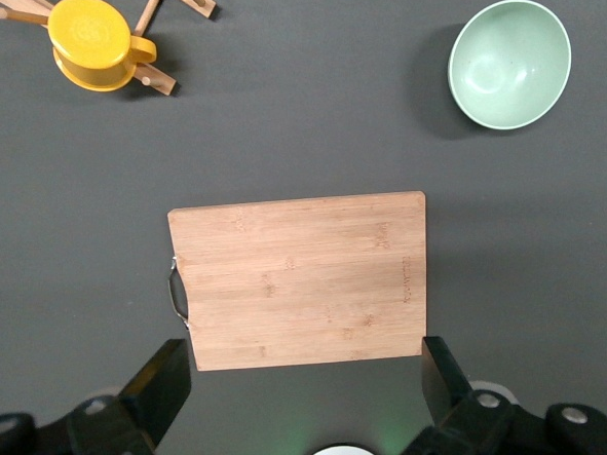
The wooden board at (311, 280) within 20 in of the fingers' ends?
yes
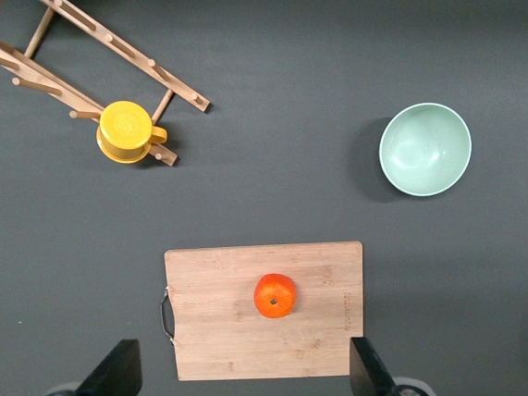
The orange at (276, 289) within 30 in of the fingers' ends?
yes
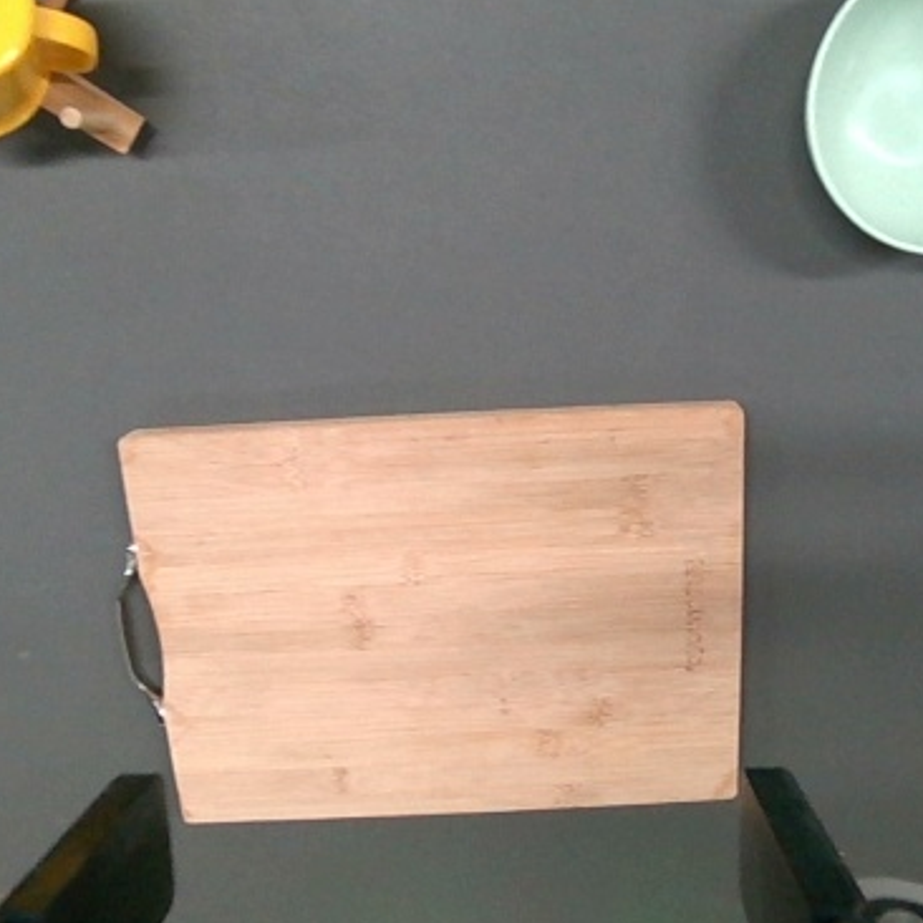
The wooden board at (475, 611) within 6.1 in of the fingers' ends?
no
